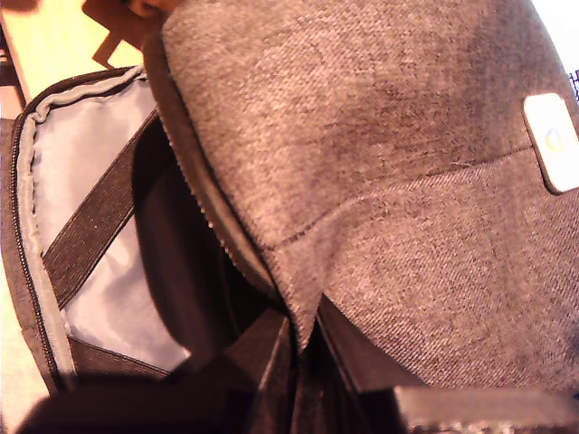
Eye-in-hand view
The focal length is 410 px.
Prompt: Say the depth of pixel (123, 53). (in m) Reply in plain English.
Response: From the lens, pixel (123, 53) is about 0.367 metres away.

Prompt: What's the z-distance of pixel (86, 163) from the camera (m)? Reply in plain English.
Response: Pixel (86, 163) lies at roughly 0.324 metres from the camera.

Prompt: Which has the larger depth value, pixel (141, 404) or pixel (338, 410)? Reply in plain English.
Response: Of the pair pixel (141, 404) and pixel (338, 410), the one farther out is pixel (338, 410).

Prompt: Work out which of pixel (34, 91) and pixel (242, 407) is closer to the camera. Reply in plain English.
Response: Comparing pixel (34, 91) with pixel (242, 407), the nearer to the camera is pixel (242, 407).

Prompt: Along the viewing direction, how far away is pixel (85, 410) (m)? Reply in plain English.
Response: Pixel (85, 410) has a depth from the camera of 0.054 metres.

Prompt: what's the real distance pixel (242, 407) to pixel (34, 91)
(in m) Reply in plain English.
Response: The distance from pixel (242, 407) to pixel (34, 91) is 0.343 metres.

